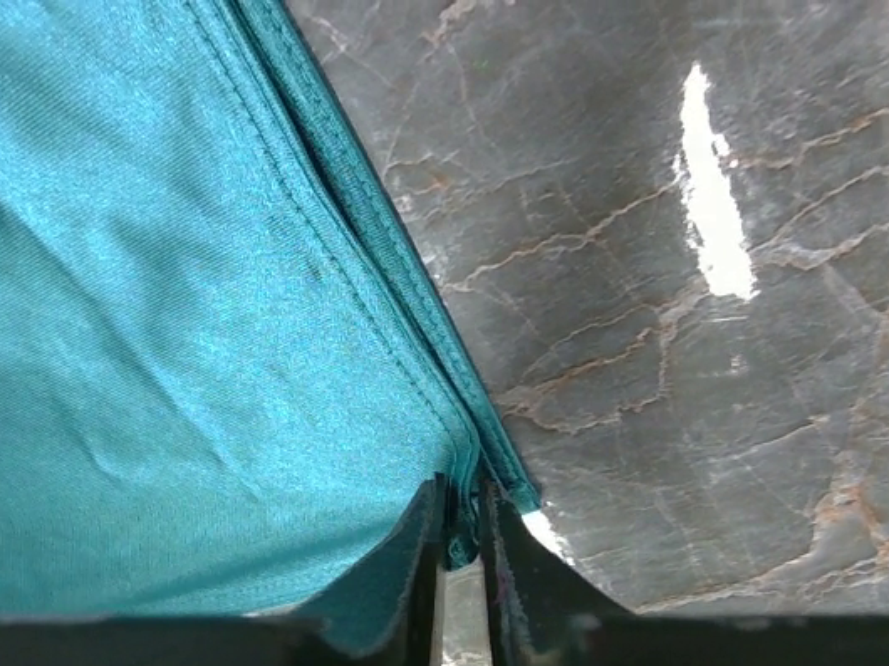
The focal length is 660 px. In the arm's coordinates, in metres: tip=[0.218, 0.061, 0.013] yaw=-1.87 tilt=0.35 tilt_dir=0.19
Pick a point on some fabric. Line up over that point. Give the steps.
Fabric: at (208, 378)
Spot straight below the gripper: (463, 495)
Error right in the image ≈ -0.059 m
Error up in the image ≈ 0.023 m
Image right, in the arm's axes = (cos(yaw), sin(yaw)) = (cos(-1.87), sin(-1.87)) = (-0.295, -0.956)
Image up, in the arm's axes = (-sin(yaw), cos(yaw)) = (0.956, -0.295)
Move = error right · image right + error up · image up = -0.059 · (-0.295, -0.956) + 0.023 · (0.956, -0.295) = (0.039, 0.050) m
Target = tip + move = (0.218, 0.061) + (0.039, 0.050) = (0.257, 0.111) m
Length of the move = √(0.039² + 0.050²) = 0.063 m
Lined up already (within 0.02 m)? 0.063 ≥ 0.02, so no
